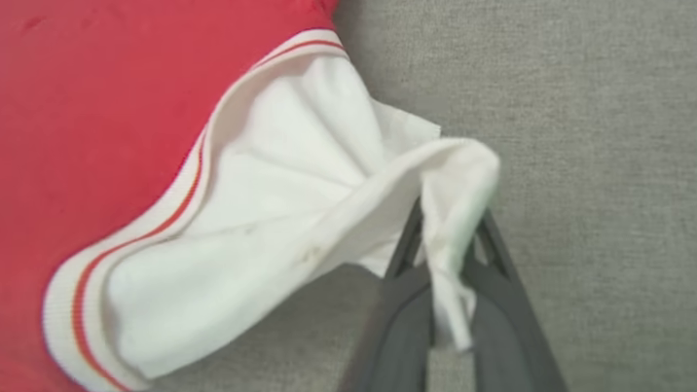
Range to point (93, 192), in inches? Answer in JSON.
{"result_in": 9.3}
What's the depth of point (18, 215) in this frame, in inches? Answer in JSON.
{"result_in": 9.8}
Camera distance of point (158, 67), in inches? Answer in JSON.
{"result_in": 10.3}
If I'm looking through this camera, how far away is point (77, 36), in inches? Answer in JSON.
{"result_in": 11.9}
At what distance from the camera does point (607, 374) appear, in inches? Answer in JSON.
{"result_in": 5.4}
